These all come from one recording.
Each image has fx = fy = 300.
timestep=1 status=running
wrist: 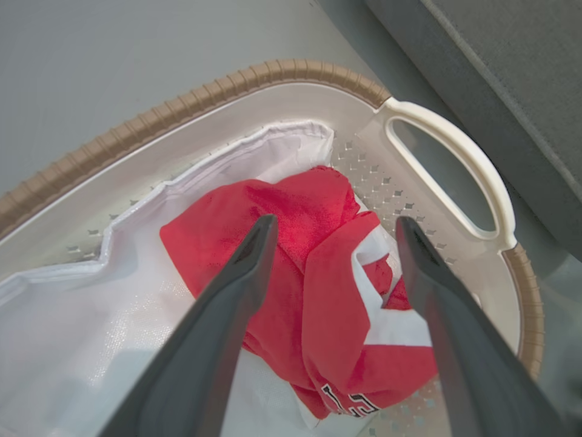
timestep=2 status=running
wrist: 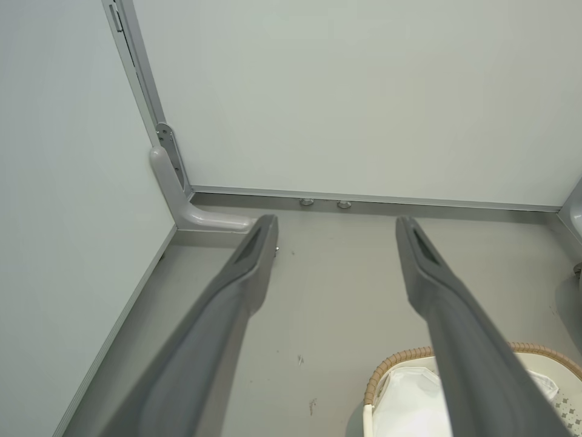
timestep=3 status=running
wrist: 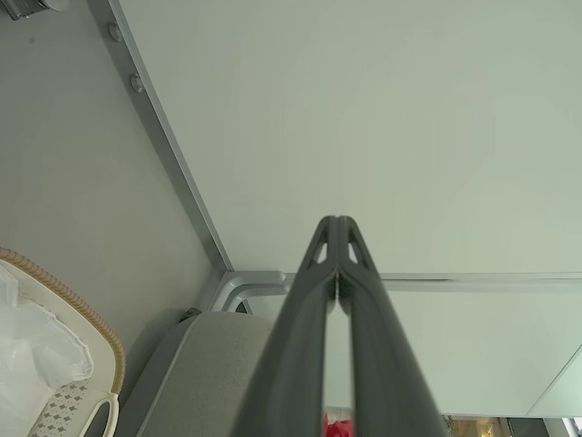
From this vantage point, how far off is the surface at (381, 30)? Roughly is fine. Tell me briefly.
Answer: That's 52 centimetres.
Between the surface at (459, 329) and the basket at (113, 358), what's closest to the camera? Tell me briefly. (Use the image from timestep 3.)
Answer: The basket at (113, 358) is nearer the lens.
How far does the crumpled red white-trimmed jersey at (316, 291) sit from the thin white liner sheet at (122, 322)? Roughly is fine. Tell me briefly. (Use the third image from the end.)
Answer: approx 15 centimetres
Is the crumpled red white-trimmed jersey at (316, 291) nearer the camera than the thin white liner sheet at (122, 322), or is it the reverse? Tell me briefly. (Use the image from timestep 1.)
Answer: That's the crumpled red white-trimmed jersey.
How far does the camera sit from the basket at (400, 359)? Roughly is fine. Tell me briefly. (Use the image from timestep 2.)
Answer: That's 38 centimetres.
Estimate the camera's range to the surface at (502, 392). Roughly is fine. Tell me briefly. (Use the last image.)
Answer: Estimated at 104 centimetres.
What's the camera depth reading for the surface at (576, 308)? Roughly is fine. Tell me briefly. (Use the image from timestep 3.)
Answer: Its depth is about 74 centimetres.
